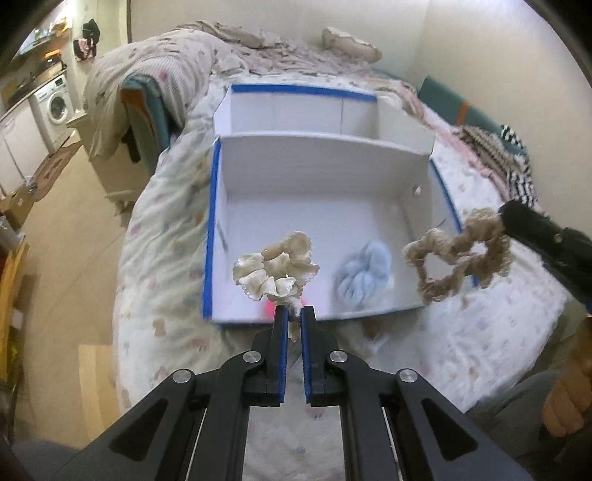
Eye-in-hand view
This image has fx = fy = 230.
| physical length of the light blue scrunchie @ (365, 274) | 9 centimeters |
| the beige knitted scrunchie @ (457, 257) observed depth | 12 centimeters |
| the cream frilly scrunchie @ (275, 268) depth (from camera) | 12 centimeters |
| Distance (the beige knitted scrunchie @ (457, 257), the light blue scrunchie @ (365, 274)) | 18 centimeters |
